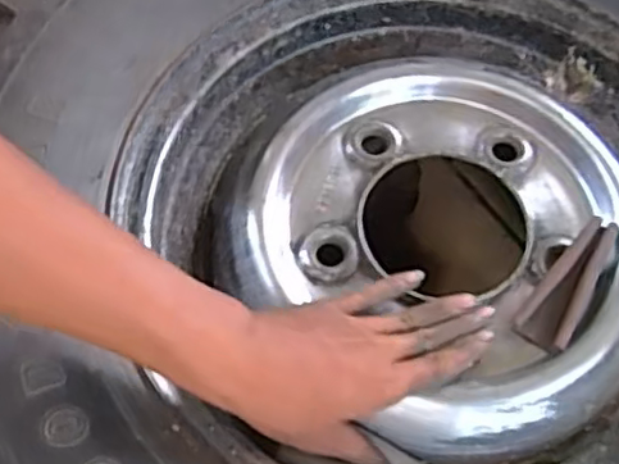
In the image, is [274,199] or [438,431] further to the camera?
[274,199]

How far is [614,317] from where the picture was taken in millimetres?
504

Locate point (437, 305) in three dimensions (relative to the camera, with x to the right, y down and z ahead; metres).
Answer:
(0.081, 0.046, 0.503)

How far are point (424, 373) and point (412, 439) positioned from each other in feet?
0.148

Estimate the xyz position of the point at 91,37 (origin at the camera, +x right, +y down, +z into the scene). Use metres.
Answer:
(-0.149, -0.133, 0.552)

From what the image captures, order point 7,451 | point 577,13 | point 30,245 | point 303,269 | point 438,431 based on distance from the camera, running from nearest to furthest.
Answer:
point 30,245
point 7,451
point 438,431
point 303,269
point 577,13

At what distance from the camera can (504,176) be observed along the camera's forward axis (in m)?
0.568

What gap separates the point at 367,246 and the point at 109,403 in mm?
197

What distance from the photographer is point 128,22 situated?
1.852 ft

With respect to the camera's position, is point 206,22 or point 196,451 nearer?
point 196,451

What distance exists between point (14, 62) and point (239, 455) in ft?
0.966

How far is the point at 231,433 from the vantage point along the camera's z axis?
470 millimetres

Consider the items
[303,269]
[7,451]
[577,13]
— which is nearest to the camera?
[7,451]

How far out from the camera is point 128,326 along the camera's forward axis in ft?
1.281

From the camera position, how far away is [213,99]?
0.602m

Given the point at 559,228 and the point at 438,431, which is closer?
the point at 438,431

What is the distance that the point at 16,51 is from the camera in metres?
0.539

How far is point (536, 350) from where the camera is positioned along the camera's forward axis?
509mm

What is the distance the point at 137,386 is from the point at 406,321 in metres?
0.165

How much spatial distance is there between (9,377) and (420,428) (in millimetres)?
237

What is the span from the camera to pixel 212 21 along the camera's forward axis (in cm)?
59.5

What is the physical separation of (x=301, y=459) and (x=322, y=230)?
6.15 inches

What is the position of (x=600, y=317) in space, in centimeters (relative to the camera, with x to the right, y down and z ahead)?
(18.4, 5.4, 50.3)
